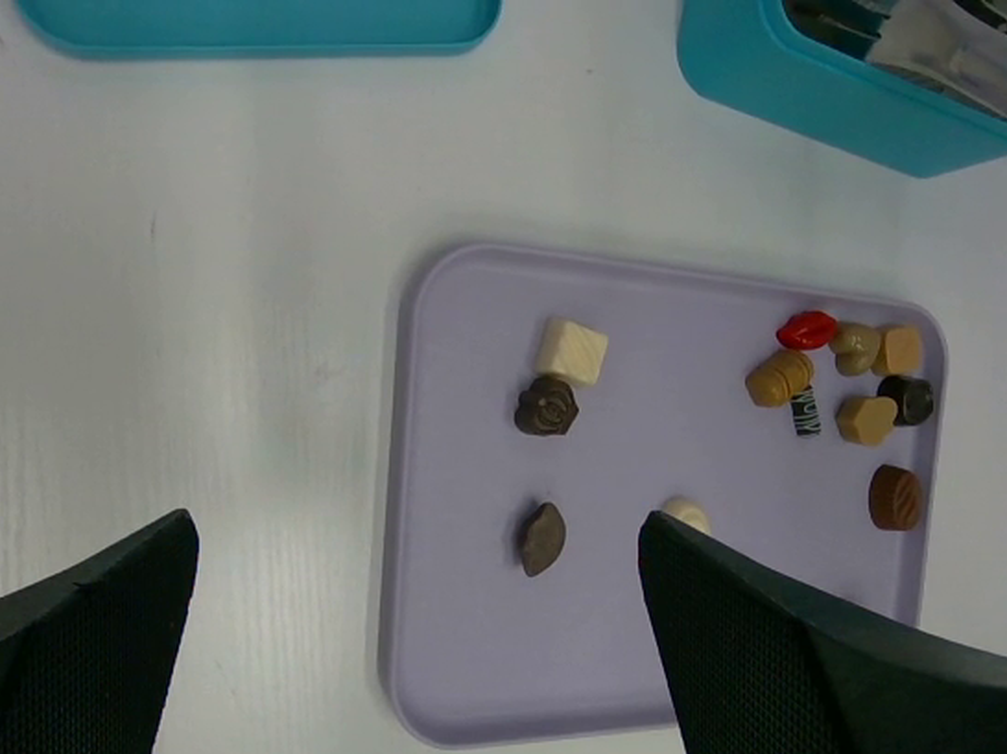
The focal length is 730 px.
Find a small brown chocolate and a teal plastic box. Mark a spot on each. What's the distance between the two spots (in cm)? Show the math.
Small brown chocolate: pixel (548, 410), depth ≈ 31.1 cm
Teal plastic box: pixel (746, 59), depth ≈ 31.0 cm
Difference in the image plane ≈ 17.4 cm
Depth difference = 31.1 - 31.0 = 0.1 cm
Straight-line distance = sqrt(difference in the image plane^2 + depth difference^2) = sqrt(17.4^2 + 0.1^2) = 17.4 cm
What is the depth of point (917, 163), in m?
0.374
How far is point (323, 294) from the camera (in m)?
0.294
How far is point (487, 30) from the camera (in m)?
0.300
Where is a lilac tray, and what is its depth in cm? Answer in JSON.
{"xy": [498, 655], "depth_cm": 33.1}
